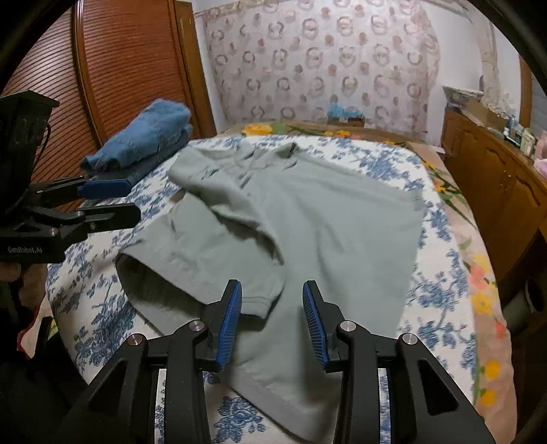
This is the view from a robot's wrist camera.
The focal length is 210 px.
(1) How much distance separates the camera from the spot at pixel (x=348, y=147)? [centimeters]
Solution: About 33.1 cm.
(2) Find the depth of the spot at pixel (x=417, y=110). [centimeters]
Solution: About 127.9 cm.
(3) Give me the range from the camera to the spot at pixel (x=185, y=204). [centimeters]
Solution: About 21.0 cm.
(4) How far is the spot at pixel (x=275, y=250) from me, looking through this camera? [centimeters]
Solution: About 17.5 cm.
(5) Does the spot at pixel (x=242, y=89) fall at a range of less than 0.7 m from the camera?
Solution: No.
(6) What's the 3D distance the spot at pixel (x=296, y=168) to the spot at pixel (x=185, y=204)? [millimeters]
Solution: About 158 mm.
